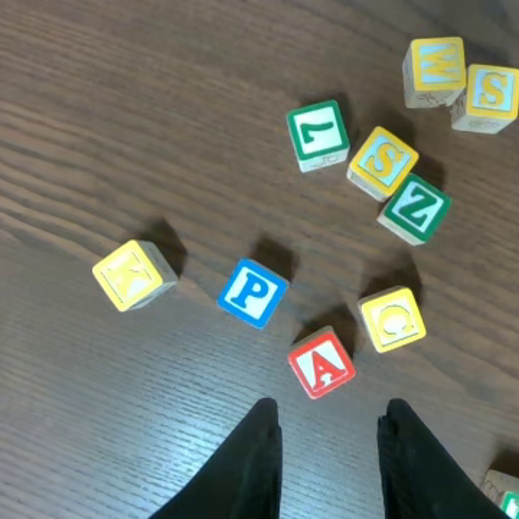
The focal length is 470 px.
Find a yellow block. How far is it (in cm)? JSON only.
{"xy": [391, 316], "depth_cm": 26.4}
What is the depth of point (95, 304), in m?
0.292
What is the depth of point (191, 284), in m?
0.293
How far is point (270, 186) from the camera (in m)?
0.295
